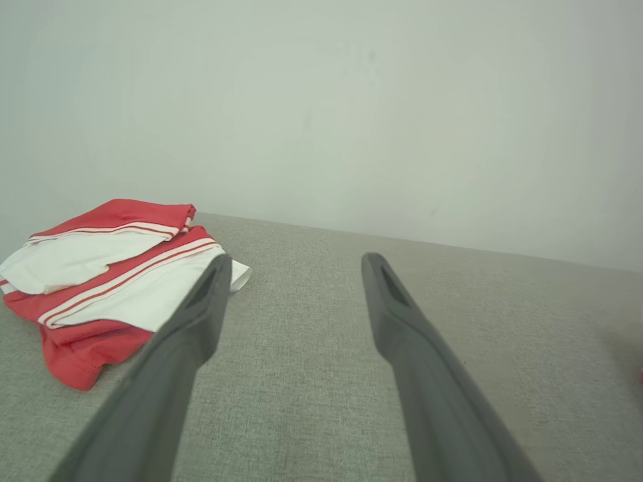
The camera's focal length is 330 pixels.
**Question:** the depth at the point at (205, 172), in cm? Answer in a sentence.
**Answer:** The camera is separated from the point at (205, 172) by 60.4 centimetres.

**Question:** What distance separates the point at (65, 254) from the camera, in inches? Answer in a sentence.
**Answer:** Seen from the camera, the point at (65, 254) lies at a depth of 10.6 inches.

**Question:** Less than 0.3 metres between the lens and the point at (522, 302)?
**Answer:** no

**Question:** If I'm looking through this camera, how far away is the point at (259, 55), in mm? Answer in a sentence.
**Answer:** From where the picture was taken, the point at (259, 55) is about 532 millimetres away.

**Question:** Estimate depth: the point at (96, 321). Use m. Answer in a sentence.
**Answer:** The camera sees the point at (96, 321) at a depth of 0.207 metres.

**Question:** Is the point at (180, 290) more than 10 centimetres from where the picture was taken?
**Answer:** yes

